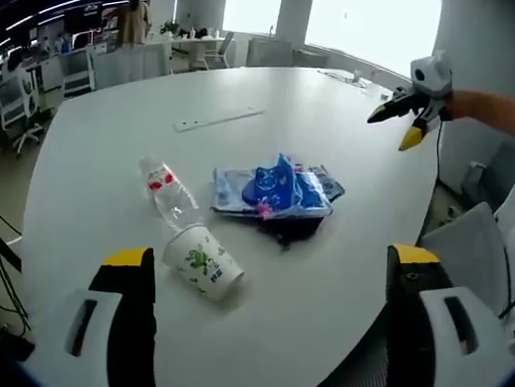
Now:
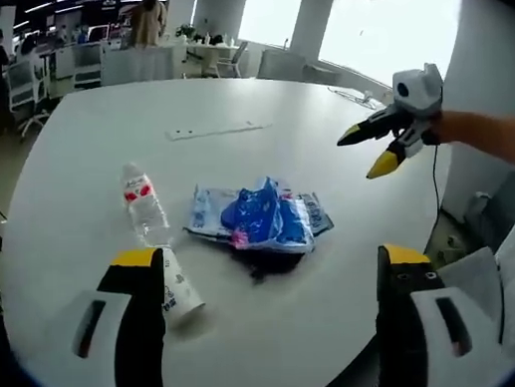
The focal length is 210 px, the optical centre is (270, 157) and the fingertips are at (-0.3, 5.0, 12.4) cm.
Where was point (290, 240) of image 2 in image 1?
[309, 206]
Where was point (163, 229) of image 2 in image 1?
[193, 211]
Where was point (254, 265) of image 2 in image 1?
[280, 234]
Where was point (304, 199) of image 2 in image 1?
[314, 172]
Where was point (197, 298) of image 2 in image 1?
[238, 268]
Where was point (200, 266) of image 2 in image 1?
[231, 241]
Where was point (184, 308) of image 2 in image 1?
[229, 278]
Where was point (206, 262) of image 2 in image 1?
[235, 237]
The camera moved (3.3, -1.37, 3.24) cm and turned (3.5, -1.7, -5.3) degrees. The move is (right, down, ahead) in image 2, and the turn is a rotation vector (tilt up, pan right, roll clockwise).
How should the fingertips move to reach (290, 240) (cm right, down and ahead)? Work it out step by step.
Same point in image 1: (309, 206)
Lens distortion: small
With the camera's turn undone = (309, 206) rotated by (-3.5, 1.7, 5.3) degrees = (311, 224)
Parallax in x = 311 − 290 = 21 px
Pixels from centre = 311 − 270 = 41 px
Depth = (focal length × move right − pixels from centre × move ahead) ÷ parallax = (210 × 3.3 − 41 × 3.24) ÷ 21 = (693 − 132.84) ÷ 21 = 560.16 ÷ 21 = 26.7 cm
Right of the camera ≈ 2.6 cm
Down from the camera ≈ 11.2 cm
Offset = (right, down, depth) − fingertips = (2.6, 11.2, 26.7) − (-0.3, 5.0, 12.4) = (2.9, 6.2, 14.3) cm
Between the fingers? no
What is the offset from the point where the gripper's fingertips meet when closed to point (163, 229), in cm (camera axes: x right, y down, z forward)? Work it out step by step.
Same point in image 1: (193, 211)
Lens distortion: too large to triangulate
Estimated depth ≈ 24.0 cm
Right of the camera ≈ -14.2 cm
Down from the camera ≈ 9.6 cm
Offset = (right, down, depth) − fingertips = (-14.2, 9.6, 24.0) − (-0.3, 5.0, 12.4) = (-13.9, 4.6, 11.6) cm
Between the fingers? no
